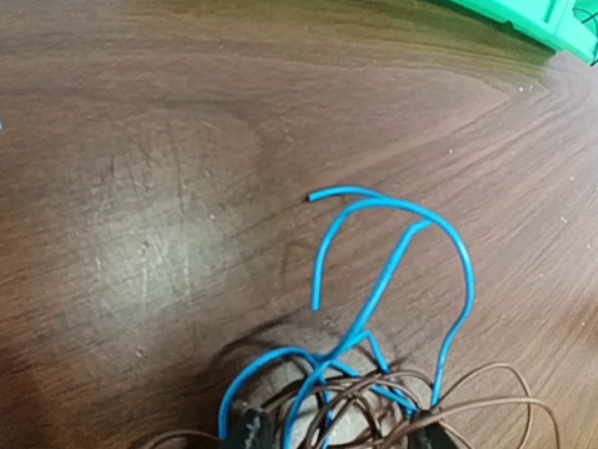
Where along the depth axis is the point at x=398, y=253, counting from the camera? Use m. Depth: 0.15 m.
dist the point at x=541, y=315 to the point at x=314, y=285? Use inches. Approximately 5 in.
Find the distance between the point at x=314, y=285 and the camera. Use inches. 5 in from the camera.
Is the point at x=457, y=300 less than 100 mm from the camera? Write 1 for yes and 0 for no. 0
